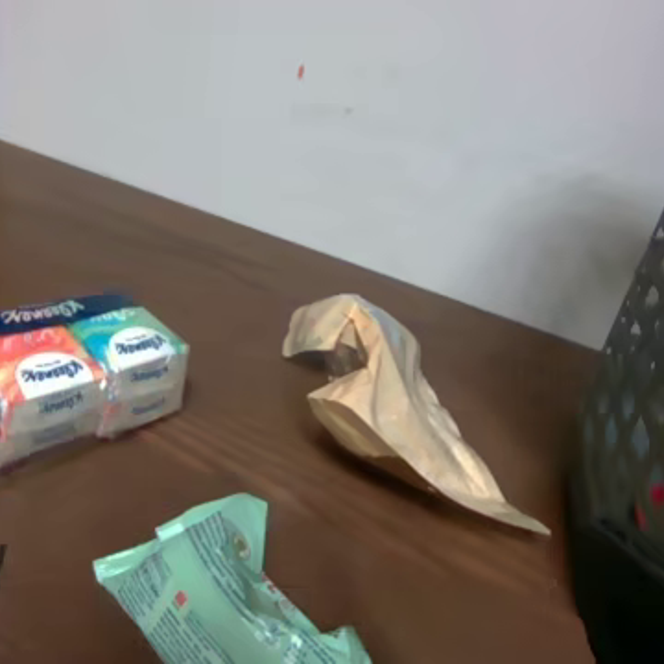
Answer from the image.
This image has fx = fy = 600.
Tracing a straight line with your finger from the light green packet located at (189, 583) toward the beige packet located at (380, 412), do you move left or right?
right
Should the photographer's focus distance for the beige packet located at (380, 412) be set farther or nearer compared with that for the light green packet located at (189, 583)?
farther
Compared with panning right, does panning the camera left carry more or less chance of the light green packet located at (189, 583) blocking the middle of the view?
more
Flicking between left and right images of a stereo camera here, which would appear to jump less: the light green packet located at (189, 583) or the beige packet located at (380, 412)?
the beige packet
